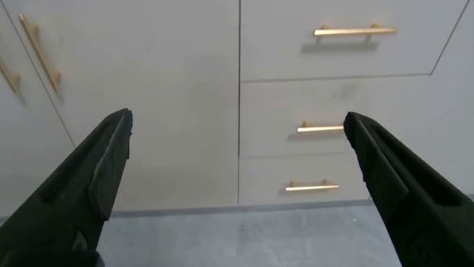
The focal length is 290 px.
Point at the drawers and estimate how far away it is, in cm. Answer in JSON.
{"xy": [342, 57], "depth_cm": 52.7}
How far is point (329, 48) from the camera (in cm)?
51.5
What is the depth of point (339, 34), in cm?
47.9
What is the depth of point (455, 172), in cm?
77.8
